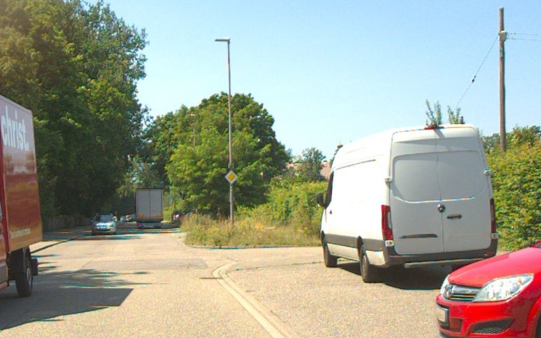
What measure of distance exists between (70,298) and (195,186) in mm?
43403

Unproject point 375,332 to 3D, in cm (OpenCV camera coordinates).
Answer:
(123, 184, 1164)

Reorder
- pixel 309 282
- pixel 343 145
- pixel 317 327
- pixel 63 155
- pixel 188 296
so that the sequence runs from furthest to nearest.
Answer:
pixel 63 155, pixel 343 145, pixel 309 282, pixel 188 296, pixel 317 327

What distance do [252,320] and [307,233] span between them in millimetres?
25365

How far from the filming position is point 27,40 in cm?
6320

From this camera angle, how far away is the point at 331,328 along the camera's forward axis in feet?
39.9

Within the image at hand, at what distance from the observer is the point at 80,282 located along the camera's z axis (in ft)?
65.1

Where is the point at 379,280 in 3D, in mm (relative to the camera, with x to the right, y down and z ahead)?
(2017, 1969, 18346)

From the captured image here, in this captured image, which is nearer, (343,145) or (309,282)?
(309,282)

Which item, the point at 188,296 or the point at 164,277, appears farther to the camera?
the point at 164,277

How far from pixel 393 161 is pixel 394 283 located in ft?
6.88

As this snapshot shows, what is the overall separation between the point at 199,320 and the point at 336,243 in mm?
8628

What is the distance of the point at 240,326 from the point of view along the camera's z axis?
12.6 metres

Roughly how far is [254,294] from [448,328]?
763 centimetres

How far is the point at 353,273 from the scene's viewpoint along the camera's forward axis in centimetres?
2004

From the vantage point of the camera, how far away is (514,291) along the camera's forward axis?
8799mm

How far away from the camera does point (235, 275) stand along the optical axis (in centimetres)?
2216

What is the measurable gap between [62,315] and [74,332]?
6.53 feet

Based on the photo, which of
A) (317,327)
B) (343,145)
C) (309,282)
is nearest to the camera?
(317,327)

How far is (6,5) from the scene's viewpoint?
7571cm

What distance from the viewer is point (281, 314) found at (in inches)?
544

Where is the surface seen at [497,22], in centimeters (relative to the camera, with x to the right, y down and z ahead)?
(839, -519, 3767)

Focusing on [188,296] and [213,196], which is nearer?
[188,296]
